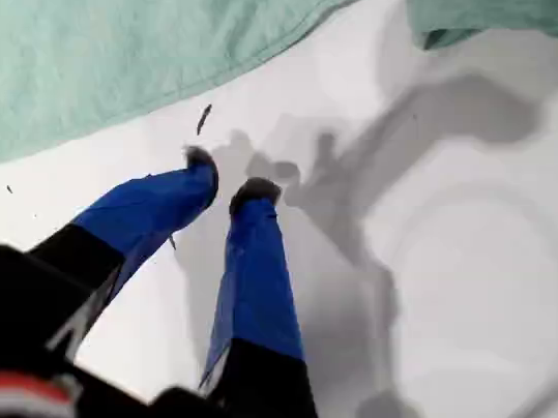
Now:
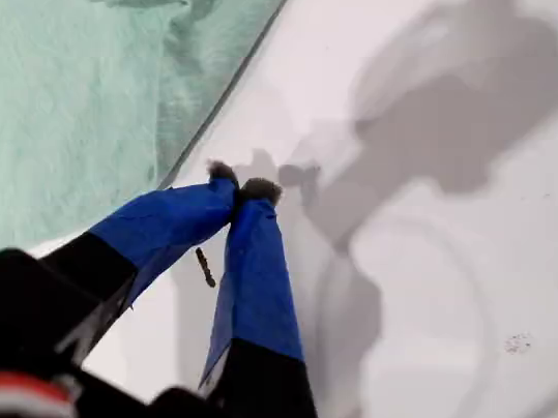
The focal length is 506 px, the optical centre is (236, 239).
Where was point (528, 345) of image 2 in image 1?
out of view
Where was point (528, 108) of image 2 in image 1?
out of view
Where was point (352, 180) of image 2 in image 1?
[436, 118]
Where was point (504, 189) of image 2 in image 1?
out of view
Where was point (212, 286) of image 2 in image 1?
hidden
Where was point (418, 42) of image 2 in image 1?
out of view
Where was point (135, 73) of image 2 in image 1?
out of view
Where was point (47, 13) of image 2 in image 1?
out of view
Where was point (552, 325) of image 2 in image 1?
out of view
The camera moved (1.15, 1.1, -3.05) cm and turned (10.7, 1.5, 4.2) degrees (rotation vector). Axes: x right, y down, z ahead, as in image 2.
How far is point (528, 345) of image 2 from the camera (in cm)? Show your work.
In image 1: out of view, so can't triangulate
Estimated depth ≈ 17.9 cm
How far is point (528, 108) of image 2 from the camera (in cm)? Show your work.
In image 1: out of view, so can't triangulate
Estimated depth ≈ 17.2 cm
